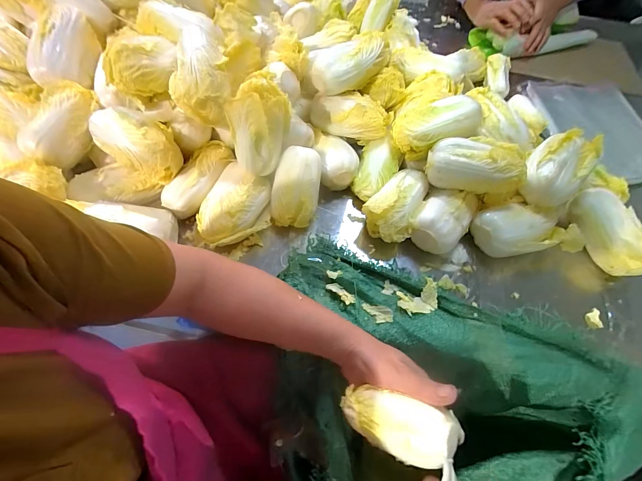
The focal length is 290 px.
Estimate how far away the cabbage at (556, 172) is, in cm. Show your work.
Endpoints: (582, 130), (530, 205)
True size ~ 13.5 cm
Size in pixels = sqrt((582 - 530)**2 + (205 - 130)**2) = 91 px
Distance = focal length * true size / size in pixels = 290 * 13.5 / 91 = 43.0 cm
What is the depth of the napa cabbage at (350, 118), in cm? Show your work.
Endpoints: (311, 102), (389, 128)
True size ~ 13.7 cm
Size in pixels = sqrt((389 - 311)**2 + (128 - 102)**2) = 82 px
Distance = focal length * true size / size in pixels = 290 * 13.7 / 82 = 48.5 cm
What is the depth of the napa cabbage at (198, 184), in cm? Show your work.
Endpoints: (224, 143), (171, 212)
True size ~ 13.4 cm
Size in pixels = sqrt((224 - 171)**2 + (212 - 143)**2) = 87 px
Distance = focal length * true size / size in pixels = 290 * 13.4 / 87 = 44.7 cm
